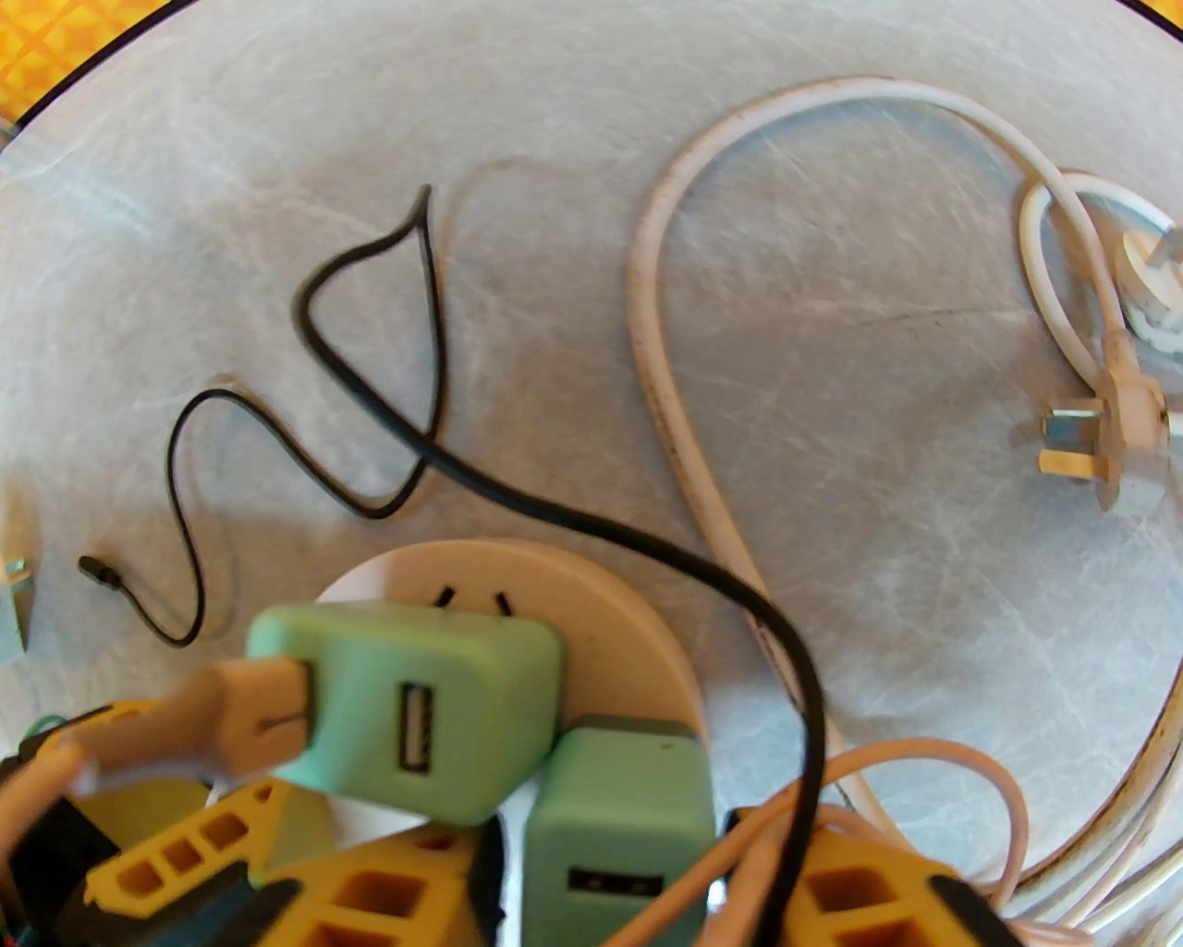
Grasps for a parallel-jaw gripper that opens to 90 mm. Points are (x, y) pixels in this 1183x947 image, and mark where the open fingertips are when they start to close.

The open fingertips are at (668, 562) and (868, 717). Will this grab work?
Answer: Yes

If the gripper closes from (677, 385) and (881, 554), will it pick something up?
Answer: No

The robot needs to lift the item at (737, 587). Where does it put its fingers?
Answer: [[716, 667], [810, 577]]

